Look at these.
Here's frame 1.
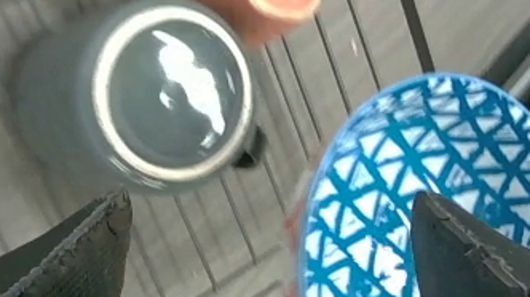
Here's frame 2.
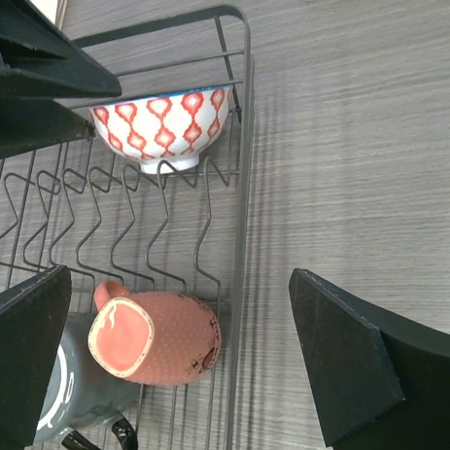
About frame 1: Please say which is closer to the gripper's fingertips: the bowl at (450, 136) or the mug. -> bowl
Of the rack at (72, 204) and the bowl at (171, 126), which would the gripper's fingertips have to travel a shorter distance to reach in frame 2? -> bowl
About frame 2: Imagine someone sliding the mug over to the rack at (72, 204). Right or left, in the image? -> left
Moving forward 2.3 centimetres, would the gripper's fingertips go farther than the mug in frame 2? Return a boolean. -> true
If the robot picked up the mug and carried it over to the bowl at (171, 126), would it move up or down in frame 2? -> up
